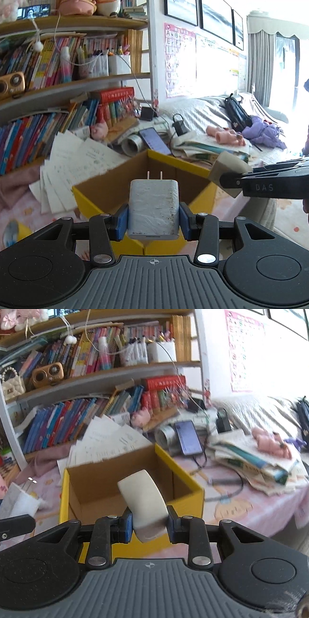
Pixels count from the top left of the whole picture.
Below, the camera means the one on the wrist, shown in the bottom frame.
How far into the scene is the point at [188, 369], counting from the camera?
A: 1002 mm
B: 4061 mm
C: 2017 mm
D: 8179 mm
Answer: A
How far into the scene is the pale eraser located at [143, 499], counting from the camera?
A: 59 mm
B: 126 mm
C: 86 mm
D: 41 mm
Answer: B
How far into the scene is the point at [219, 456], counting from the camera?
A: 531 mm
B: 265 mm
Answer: A
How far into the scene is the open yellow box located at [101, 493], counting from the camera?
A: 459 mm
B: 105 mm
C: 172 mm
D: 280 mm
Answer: A
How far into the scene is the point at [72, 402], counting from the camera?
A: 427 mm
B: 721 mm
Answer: B
